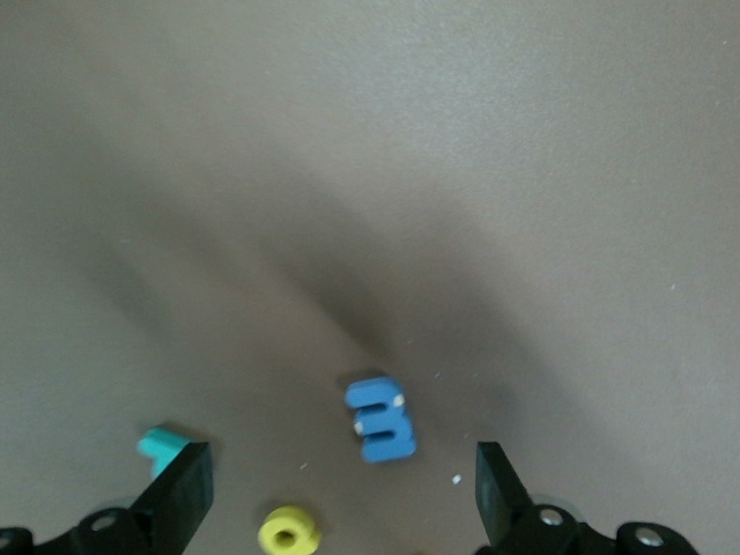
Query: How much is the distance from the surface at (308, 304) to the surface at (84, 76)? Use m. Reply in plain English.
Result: A straight line from the surface at (308, 304) to the surface at (84, 76) would be 0.128 m long.
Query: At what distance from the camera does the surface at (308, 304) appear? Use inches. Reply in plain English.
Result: The camera is separated from the surface at (308, 304) by 7.6 in.
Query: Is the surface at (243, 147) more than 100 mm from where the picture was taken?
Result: yes
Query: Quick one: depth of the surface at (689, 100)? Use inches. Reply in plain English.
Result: From the lens, the surface at (689, 100) is about 6.4 in away.
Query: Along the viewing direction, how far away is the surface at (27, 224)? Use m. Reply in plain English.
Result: The distance between the lens and the surface at (27, 224) is 0.196 m.
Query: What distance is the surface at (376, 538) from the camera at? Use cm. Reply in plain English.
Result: The estimated depth of the surface at (376, 538) from the camera is 22.1 cm.
